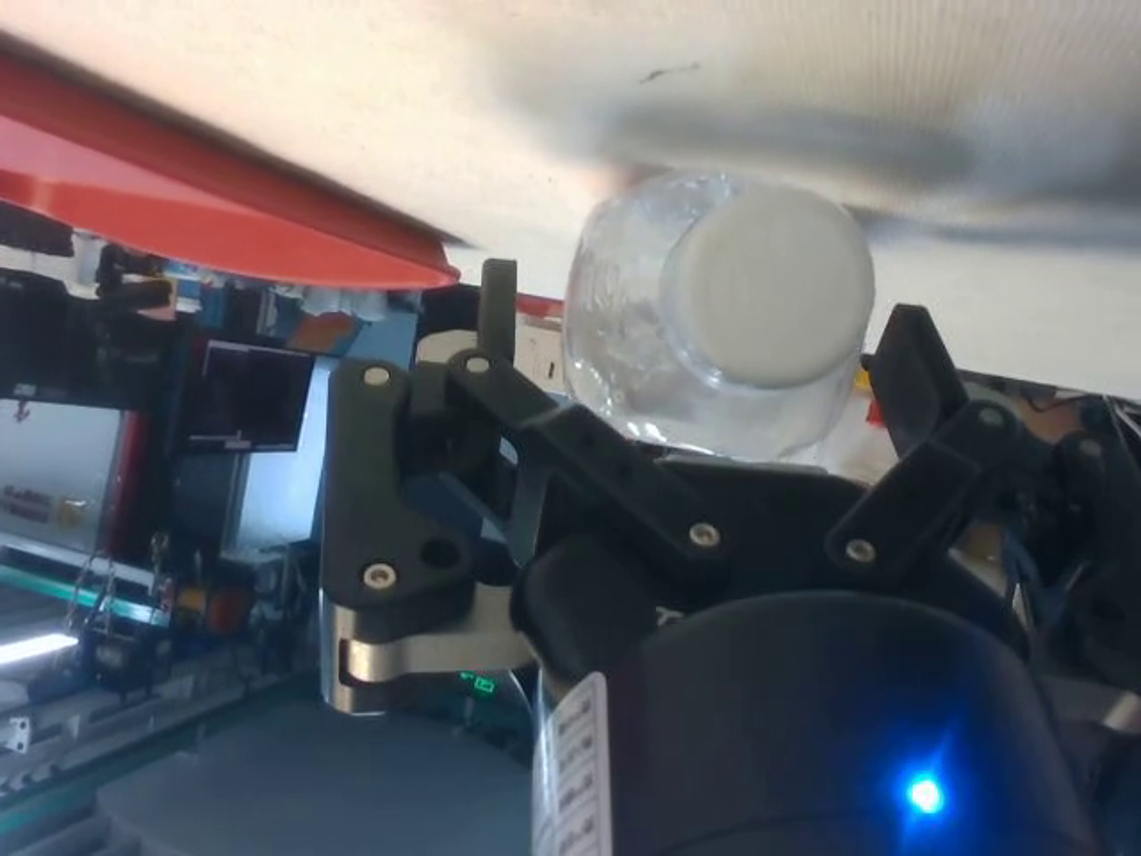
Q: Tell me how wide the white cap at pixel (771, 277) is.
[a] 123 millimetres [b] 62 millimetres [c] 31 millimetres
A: c
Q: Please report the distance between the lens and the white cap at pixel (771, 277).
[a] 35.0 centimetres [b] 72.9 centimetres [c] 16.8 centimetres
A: c
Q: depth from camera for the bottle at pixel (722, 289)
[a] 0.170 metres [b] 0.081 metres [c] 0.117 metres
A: a
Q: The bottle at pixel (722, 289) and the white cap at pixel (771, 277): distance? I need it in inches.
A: 0.3 inches.
